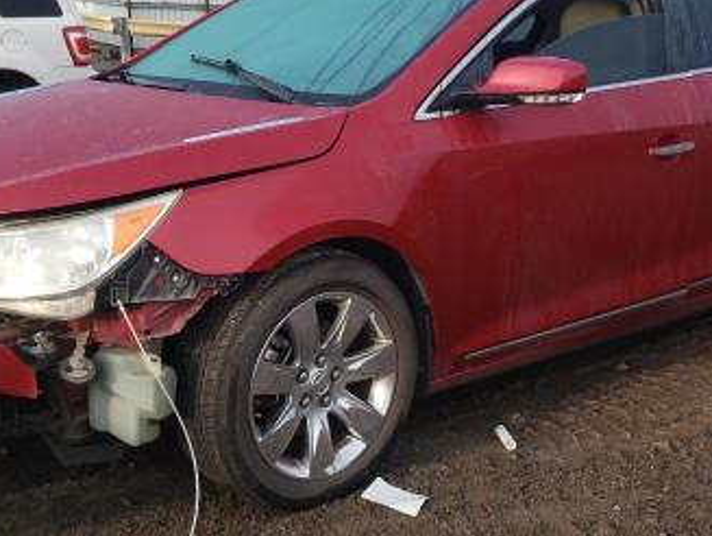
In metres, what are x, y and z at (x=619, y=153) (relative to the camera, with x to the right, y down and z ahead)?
(0.94, -0.41, 4.05)

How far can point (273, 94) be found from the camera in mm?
3651

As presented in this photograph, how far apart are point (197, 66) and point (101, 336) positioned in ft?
5.12

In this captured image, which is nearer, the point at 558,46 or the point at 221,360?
the point at 221,360

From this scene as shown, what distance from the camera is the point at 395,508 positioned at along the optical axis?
349 cm

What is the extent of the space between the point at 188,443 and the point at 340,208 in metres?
0.81

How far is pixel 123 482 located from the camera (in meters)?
3.60

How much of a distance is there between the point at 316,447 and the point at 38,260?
104cm

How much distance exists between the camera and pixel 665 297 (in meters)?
4.44

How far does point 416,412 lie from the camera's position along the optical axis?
4.28 meters

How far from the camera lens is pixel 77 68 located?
9.29 meters

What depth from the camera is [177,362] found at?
123 inches

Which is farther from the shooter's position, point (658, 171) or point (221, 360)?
point (658, 171)

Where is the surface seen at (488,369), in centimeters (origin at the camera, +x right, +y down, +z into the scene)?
(46, 35, 389)

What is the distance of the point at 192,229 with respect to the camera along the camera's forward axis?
9.88ft

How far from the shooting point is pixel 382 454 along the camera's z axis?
3568 millimetres

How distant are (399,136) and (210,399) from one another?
40.0 inches

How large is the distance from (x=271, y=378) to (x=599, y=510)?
117cm

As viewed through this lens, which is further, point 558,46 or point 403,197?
point 558,46

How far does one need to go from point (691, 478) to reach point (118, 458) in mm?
1918

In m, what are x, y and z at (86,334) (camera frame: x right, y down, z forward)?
(-0.72, 0.18, 2.93)
